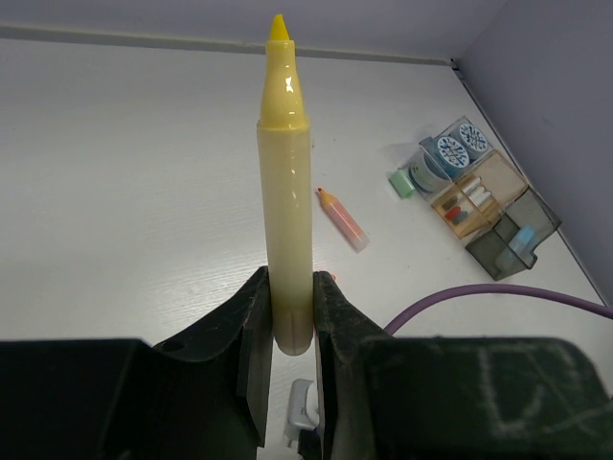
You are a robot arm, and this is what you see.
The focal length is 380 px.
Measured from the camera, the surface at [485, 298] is 56.1cm away.
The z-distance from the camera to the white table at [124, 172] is 43.0cm.
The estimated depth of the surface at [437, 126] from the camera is 71.7cm.
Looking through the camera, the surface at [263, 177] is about 10.3cm away.
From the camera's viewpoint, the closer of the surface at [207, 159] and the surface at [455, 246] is the surface at [207, 159].
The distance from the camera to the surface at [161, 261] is 40.0cm.
